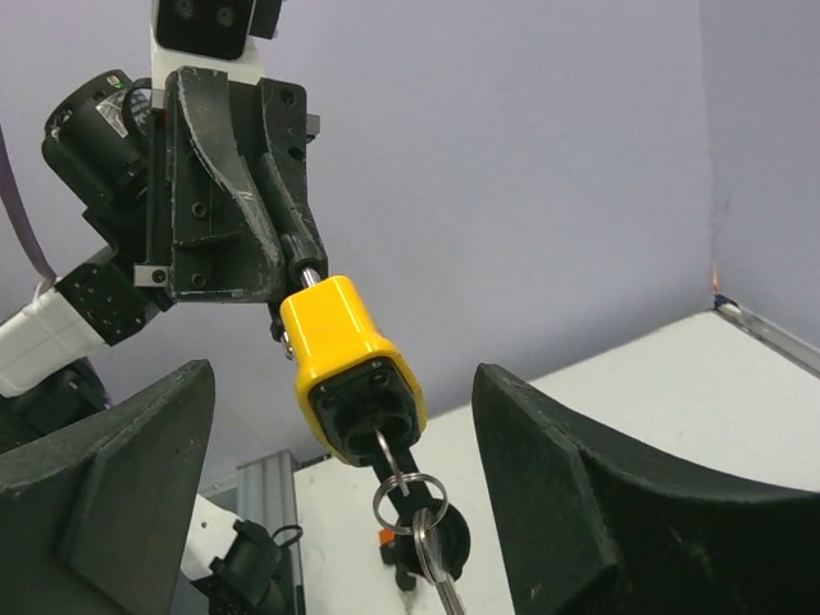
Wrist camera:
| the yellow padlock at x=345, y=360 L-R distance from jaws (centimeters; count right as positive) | +0.1 |
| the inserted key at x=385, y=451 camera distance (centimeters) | 14.0 |
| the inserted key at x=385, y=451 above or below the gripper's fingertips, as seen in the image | below |
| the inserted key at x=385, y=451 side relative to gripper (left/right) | right |
